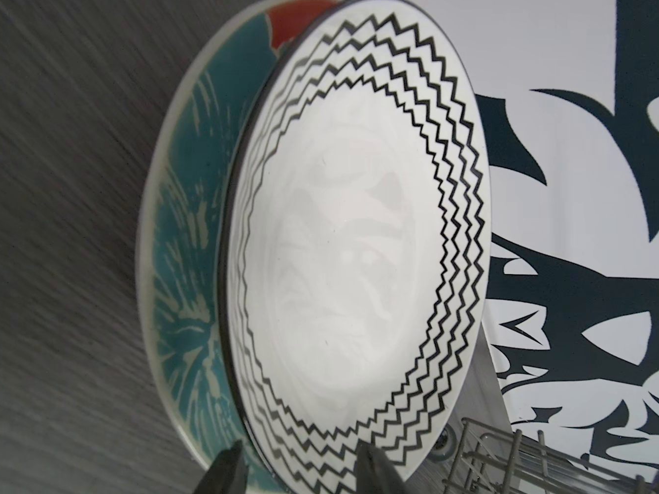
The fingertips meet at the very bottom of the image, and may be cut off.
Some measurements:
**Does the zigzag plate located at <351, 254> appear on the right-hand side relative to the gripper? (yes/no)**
Yes.

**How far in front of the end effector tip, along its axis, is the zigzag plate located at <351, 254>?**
106 mm.

